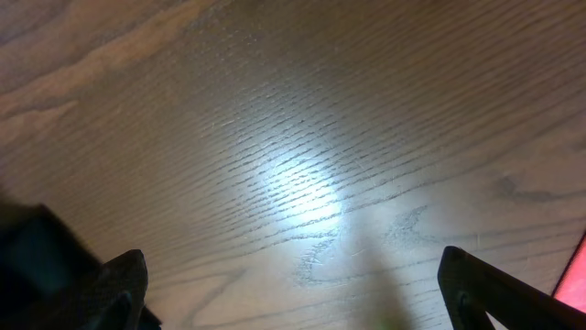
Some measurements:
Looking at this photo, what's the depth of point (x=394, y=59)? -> 0.177 meters, roughly.
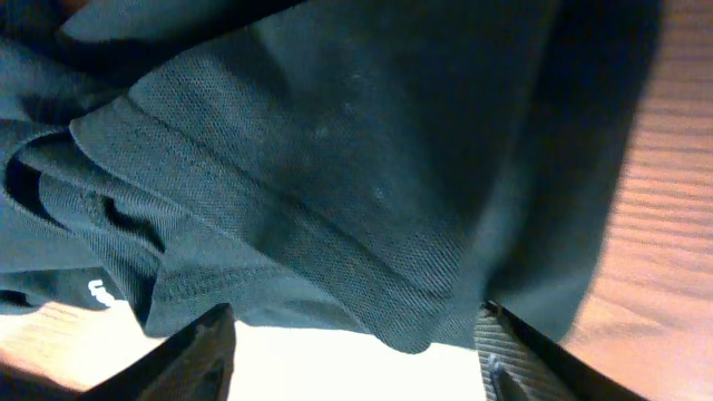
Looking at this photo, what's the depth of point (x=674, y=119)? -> 0.108 meters, roughly.
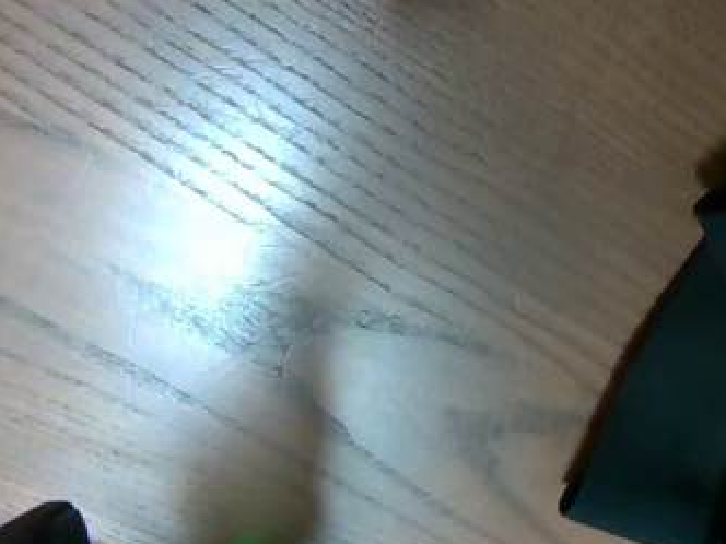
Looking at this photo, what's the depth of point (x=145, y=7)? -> 0.194 meters, roughly.
